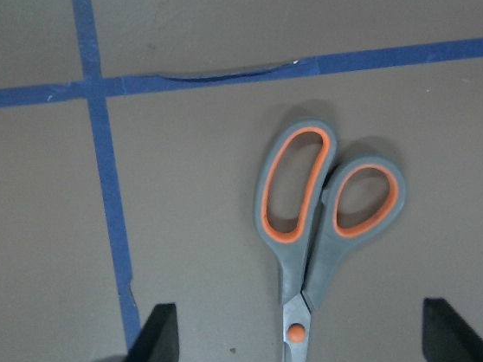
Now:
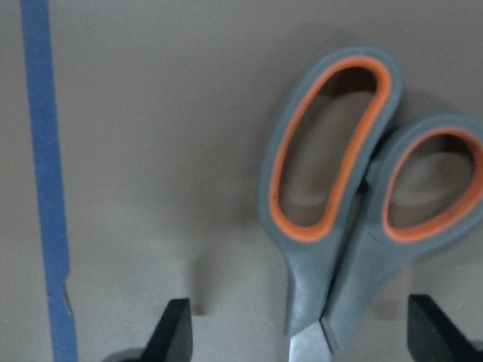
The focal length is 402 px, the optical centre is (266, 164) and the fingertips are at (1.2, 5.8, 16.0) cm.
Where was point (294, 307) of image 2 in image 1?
[283, 285]
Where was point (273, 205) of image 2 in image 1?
[264, 221]
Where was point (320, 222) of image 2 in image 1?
[295, 229]
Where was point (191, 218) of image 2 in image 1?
[211, 235]
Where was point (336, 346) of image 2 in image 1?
[313, 308]
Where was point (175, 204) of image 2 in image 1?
[199, 227]
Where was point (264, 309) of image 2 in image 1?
[264, 289]
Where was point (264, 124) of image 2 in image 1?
[254, 170]
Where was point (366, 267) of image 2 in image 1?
[326, 255]
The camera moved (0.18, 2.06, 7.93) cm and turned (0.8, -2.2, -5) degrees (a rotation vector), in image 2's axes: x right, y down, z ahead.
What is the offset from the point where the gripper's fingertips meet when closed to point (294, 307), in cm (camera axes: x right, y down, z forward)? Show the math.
Same point in image 1: (283, 285)
Lens distortion: small
With the camera's turn undone = (283, 285) rotated by (-0.8, 2.2, 5) degrees = (288, 293)
Shift in y = 293 - 307 = -14 px
Pixels from centre = 293 - 164 = 129 px
Depth = (focal length * move down - pixels from centre * move ahead) / shift = (402 * 2.06 - 129 * 7.93) / (-14) = (828.12 - 1022.97) / (-14) = -194.85 / (-14) = 13.9 cm
Right of the camera = (x - centre x) * depth / focal length = (294 - 266) * 13.9 / 402 = 1.0 cm
Down from the camera = (y - centre y) * depth / focal length = (307 - 164) * 13.9 / 402 = 4.9 cm
Offset = (right, down, depth) - fingertips = (1.0, 4.9, 13.9) - (1.2, 5.8, 16.0) = (-0.2, -0.9, -2.1) cm
Would the fingertips close on that exact spot? maybe
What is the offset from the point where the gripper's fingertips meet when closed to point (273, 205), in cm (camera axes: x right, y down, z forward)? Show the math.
Same point in image 1: (264, 221)
Lens distortion: small
With the camera's turn undone = (264, 221) rotated by (-0.8, 2.2, 5) degrees = (274, 227)
Shift in y = 227 - 205 = 22 px
Pixels from centre = 227 - 164 = 63 px
Depth = (focal length * move down - pixels from centre * move ahead) / shift = (402 * 2.06 - 63 * 7.93) / 22 = (828.12 - 499.59) / 22 = 328.53 / 22 = 14.9 cm
Right of the camera = (x - centre x) * depth / focal length = (273 - 266) * 14.9 / 402 = 0.3 cm
Down from the camera = (y - centre y) * depth / focal length = (205 - 164) * 14.9 / 402 = 1.5 cm
Offset = (right, down, depth) - fingertips = (0.3, 1.5, 14.9) - (1.2, 5.8, 16.0) = (-0.9, -4.3, -1.1) cm
Would the fingertips close on that exact spot? no
